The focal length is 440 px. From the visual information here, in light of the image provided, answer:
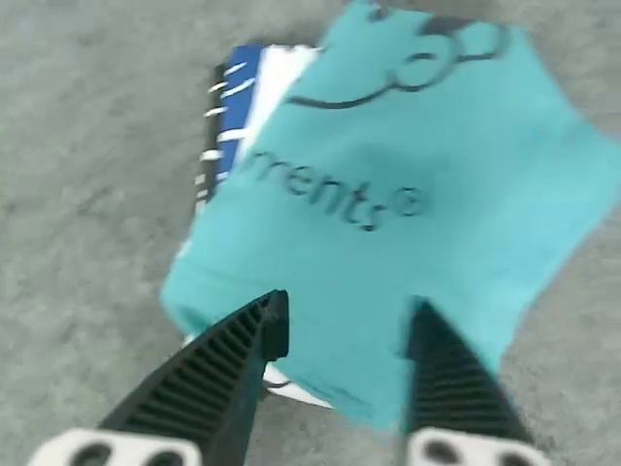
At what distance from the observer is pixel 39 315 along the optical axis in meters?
0.249

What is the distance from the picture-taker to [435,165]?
0.198 metres

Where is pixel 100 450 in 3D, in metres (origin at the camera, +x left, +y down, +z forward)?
(0.036, 0.035, 0.071)

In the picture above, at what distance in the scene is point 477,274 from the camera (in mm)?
198

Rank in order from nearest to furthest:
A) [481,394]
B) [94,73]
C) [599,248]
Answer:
[481,394], [94,73], [599,248]

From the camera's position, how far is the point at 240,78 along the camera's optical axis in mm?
224

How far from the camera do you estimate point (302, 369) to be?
194mm

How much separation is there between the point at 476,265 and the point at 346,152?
0.255 ft

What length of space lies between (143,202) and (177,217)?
0.068 ft

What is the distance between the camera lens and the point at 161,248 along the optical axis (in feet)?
0.840

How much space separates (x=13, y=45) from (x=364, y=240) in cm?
22.6

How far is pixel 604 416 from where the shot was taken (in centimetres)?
29.1

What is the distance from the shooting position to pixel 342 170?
0.650 feet

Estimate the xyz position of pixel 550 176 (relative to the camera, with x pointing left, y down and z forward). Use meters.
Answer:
(-0.103, -0.025, 0.196)

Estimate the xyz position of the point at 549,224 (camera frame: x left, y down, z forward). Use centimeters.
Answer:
(-10.3, -0.4, 19.7)

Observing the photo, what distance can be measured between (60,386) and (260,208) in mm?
167

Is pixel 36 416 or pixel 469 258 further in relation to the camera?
pixel 36 416

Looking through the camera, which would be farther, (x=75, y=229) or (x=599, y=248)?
(x=599, y=248)

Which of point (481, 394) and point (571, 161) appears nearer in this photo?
point (481, 394)

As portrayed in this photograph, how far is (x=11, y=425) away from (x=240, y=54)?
245 millimetres

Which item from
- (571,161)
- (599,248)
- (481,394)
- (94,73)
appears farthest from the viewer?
(599,248)

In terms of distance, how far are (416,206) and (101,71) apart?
193mm

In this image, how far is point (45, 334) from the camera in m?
0.250
